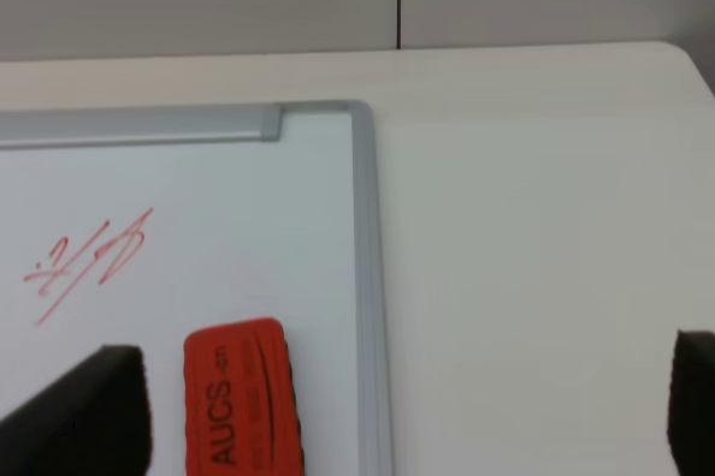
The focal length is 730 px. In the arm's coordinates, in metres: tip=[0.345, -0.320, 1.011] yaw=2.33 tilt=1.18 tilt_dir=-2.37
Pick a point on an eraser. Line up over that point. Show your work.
Eraser: pixel (242, 430)
Spot straight below the gripper: below the image
Gap right in the image: about -0.071 m
Gap up in the image: about 0.109 m
Image right, in the arm's axes = (cos(yaw), sin(yaw)) = (cos(2.33), sin(2.33)) = (-0.688, 0.725)
Image up, in the arm's axes = (-sin(yaw), cos(yaw)) = (-0.725, -0.688)
Move = gap right * image right + gap up * image up = -0.071 * (-0.688, 0.725) + 0.109 * (-0.725, -0.688) = (-0.030, -0.126) m
Target = tip + move = (0.345, -0.320) + (-0.030, -0.126) = (0.315, -0.446) m
Length of the move = sqrt((-0.030)^2 + (-0.126)^2) = 0.130 m
Lined up already (within 0.02 m)? 0.130 >= 0.02, so no
